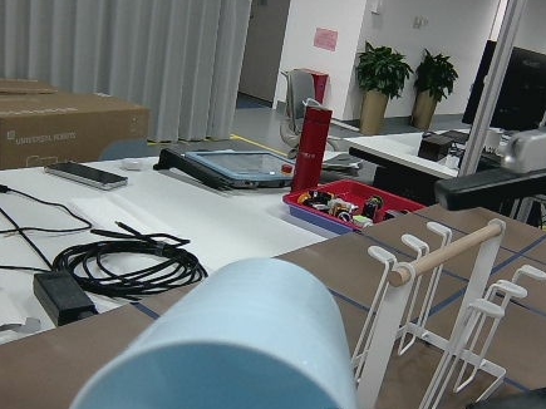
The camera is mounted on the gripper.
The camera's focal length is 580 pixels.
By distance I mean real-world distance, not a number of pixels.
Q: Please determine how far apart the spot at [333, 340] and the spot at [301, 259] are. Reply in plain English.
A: ~73.3 centimetres
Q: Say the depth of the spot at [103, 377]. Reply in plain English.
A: Its depth is about 14.9 centimetres.
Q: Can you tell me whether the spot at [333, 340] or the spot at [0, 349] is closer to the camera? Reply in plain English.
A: The spot at [333, 340] is closer to the camera.
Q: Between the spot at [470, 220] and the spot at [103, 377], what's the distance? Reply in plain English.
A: Somewhere around 120.4 centimetres.
